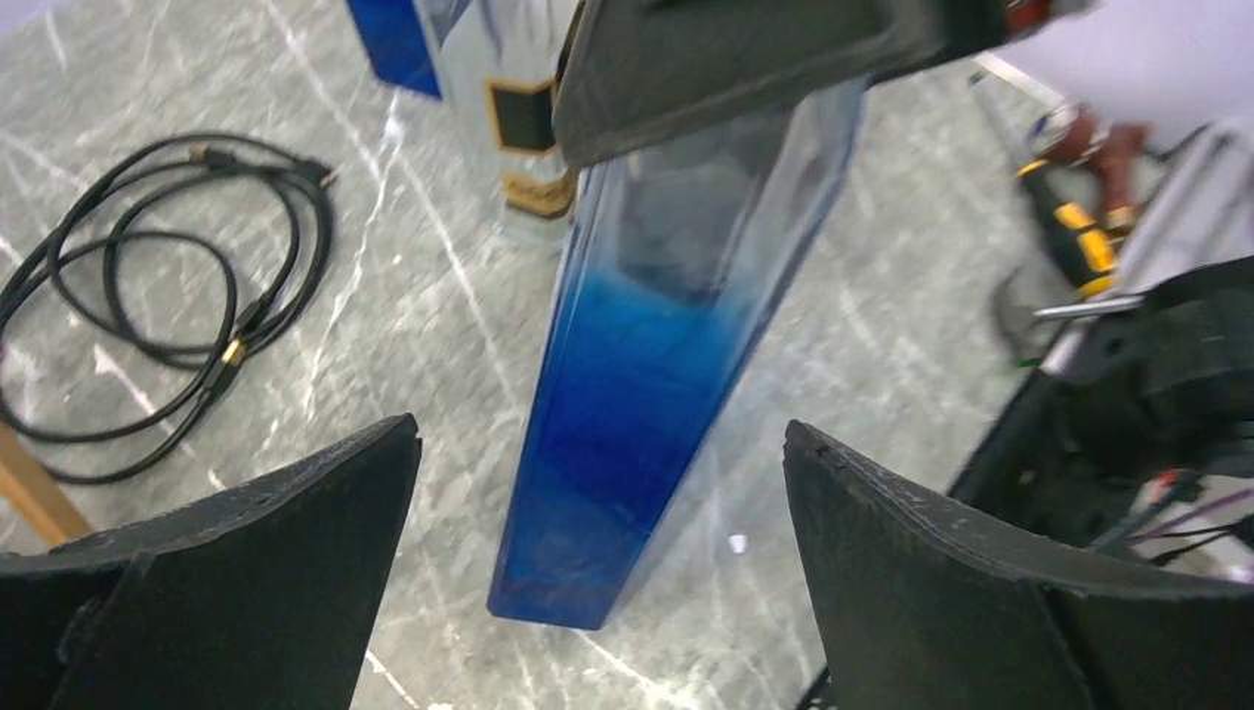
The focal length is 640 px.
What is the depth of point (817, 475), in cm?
12.5
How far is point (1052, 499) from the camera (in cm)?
35.7
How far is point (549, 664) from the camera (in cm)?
32.5
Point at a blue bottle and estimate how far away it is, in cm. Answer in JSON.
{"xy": [703, 207], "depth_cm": 14.4}
